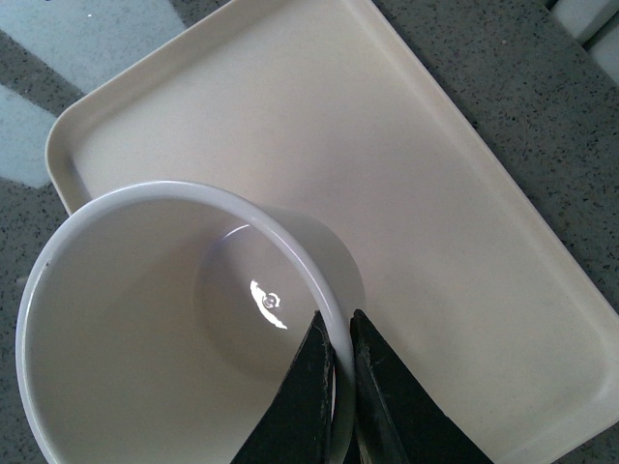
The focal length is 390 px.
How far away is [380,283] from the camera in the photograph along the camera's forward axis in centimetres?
21.3

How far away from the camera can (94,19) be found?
10.24 inches

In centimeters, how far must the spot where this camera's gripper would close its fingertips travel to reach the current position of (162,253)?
8.0

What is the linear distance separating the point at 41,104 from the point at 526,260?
31.6 centimetres

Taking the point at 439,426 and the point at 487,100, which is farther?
the point at 487,100

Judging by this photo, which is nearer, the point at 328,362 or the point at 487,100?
the point at 328,362

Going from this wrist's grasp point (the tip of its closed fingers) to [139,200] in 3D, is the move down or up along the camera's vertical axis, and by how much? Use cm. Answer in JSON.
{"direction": "up", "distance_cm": 3.1}

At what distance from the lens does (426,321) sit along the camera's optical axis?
0.682ft

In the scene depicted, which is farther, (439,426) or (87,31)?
(87,31)

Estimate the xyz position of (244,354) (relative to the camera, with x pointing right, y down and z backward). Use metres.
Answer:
(-0.030, 0.054, -0.178)

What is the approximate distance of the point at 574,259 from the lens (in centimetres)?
20.7

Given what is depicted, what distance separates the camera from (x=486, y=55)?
232 mm

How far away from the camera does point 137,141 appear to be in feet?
0.785

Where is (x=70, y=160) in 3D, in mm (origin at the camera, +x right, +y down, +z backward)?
(-151, -48, -240)

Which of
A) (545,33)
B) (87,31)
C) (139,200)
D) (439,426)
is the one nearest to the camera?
(439,426)

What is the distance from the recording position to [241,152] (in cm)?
23.2

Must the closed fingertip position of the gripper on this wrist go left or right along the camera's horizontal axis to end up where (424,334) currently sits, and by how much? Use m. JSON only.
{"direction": "right", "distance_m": 0.054}

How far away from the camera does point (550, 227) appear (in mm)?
211

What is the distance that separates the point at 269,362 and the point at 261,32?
201 mm

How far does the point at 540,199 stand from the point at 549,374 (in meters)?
0.094

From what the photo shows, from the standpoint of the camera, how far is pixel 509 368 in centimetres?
20.1

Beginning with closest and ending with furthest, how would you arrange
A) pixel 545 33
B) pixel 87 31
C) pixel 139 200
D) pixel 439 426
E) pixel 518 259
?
1. pixel 439 426
2. pixel 139 200
3. pixel 518 259
4. pixel 545 33
5. pixel 87 31

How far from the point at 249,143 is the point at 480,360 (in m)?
0.178

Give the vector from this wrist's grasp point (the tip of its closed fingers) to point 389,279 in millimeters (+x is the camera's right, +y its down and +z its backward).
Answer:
(36, 1, -113)

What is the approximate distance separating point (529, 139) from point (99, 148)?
260mm

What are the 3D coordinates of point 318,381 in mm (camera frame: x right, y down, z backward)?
(2, 27, -72)
